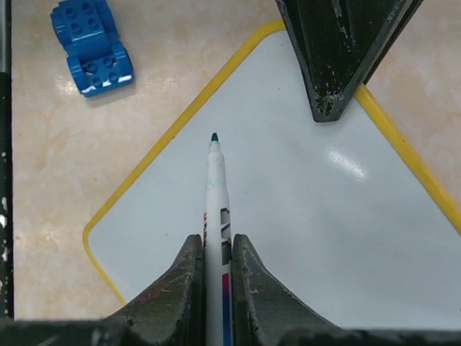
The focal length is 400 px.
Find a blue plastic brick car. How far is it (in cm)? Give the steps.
Pixel: (82, 21)
Opposite edges: (67, 53), (117, 34)
Size in pixels = sqrt((117 - 67)^2 + (53 - 34)^2) = 53 px
Actual size ≈ 5.2 cm
Distance = focal length * actual size / size in pixels = 400 * 5.2 / 53 = 39.2 cm
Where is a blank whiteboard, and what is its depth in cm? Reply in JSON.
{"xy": [356, 240], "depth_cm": 21.9}
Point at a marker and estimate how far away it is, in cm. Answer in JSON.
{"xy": [219, 220], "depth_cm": 14.2}
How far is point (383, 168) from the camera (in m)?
0.198
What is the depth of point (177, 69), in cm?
42.1
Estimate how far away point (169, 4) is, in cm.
43.0
